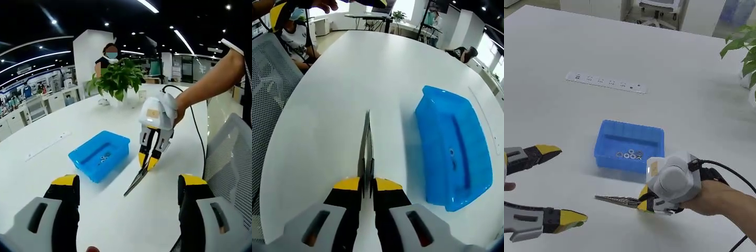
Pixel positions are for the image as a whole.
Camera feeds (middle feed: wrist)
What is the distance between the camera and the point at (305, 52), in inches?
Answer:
21.5 in.
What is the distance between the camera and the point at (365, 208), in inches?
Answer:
4.0 in.
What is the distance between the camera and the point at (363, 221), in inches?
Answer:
3.7 in.
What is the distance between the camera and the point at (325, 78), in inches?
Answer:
8.0 in.
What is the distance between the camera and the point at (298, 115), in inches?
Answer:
5.8 in.
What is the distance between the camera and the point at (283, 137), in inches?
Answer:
4.9 in.
